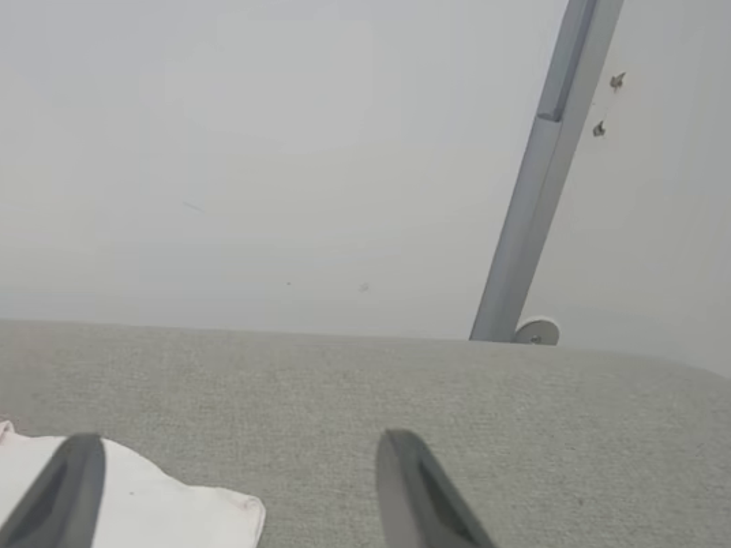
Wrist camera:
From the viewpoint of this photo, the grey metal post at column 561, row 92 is 59.6 centimeters away.
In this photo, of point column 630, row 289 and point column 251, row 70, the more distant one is point column 630, row 289.
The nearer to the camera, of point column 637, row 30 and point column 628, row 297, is point column 637, row 30.
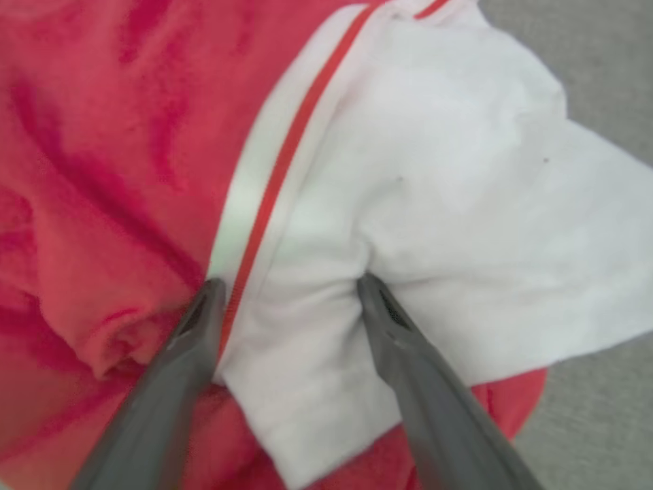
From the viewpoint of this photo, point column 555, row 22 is 14.5 centimeters away.
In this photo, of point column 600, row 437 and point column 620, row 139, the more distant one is point column 620, row 139.
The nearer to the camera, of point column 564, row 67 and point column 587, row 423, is point column 587, row 423.
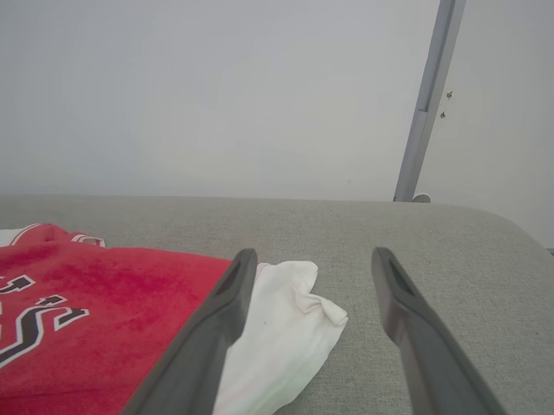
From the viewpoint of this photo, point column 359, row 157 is 55.3 centimeters away.
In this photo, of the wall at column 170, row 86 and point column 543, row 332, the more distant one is the wall at column 170, row 86.
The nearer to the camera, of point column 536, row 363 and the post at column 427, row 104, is point column 536, row 363.
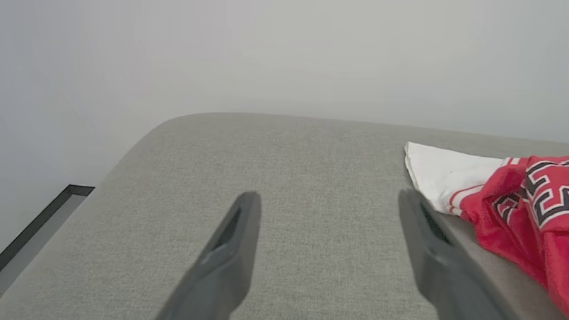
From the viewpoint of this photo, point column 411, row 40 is 57.1 centimeters away.
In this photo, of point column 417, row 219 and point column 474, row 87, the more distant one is point column 474, row 87.
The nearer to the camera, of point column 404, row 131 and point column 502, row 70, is point column 404, row 131.
